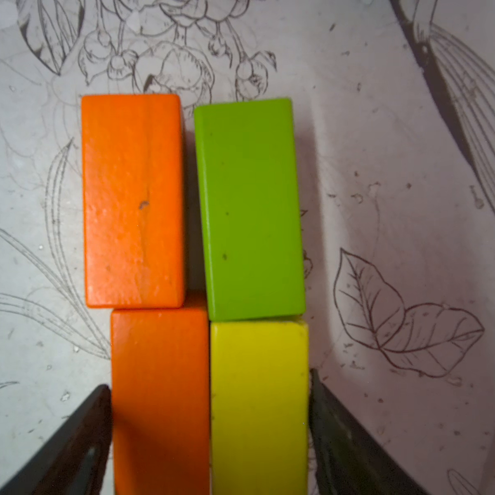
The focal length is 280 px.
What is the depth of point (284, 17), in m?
0.111
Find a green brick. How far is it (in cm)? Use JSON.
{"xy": [251, 209], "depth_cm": 8.3}
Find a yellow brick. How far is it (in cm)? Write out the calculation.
Location: (259, 403)
Opposite edges: (211, 407), (308, 407)
Span in the image = 308 - 211 = 97 px
Actual span ≈ 2.9 cm
Depth = focal length × actual span / span in the image = 280 × 2.9 / 97 = 8.4 cm
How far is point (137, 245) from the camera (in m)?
0.083
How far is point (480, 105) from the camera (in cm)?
11.2
